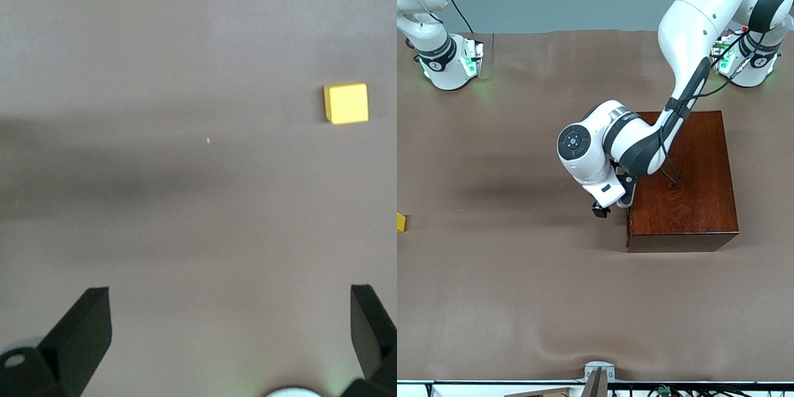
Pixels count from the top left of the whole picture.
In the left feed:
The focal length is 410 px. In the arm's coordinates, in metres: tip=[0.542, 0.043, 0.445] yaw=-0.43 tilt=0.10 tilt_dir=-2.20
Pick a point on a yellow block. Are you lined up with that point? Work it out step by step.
Yellow block: pixel (348, 101)
Where the gripper would land: (253, 121)
Offset right in the picture: about 0.127 m
Offset up in the picture: about 0.033 m
Picture right, in the arm's axes = (cos(yaw), sin(yaw)) = (cos(-0.43), sin(-0.43)) = (0.909, -0.417)
Picture up, in the arm's axes = (-sin(yaw), cos(yaw)) = (0.417, 0.909)
Move = offset right * picture right + offset up * picture up = 0.127 * (0.909, -0.417) + 0.033 * (0.417, 0.909) = (0.129, -0.023) m
Target = tip + move = (0.542, 0.043) + (0.129, -0.023) = (0.671, 0.020) m
Distance to move = sqrt(0.129^2 + (-0.023)^2) = 0.131 m
Lined up (within 0.02 m)? 0.131 >= 0.02, so no
